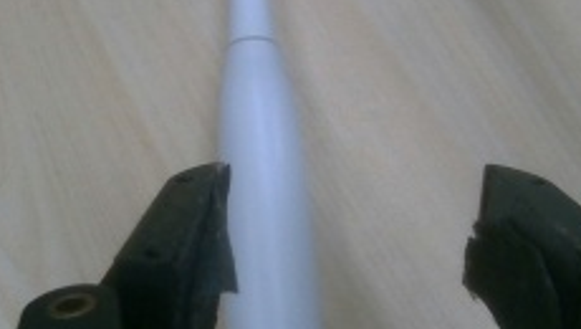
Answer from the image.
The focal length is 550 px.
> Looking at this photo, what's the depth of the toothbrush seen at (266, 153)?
~14.9cm
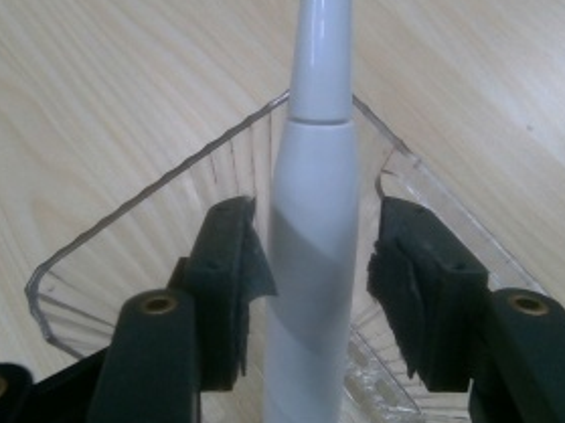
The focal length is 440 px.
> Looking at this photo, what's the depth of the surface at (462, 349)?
~7.4cm
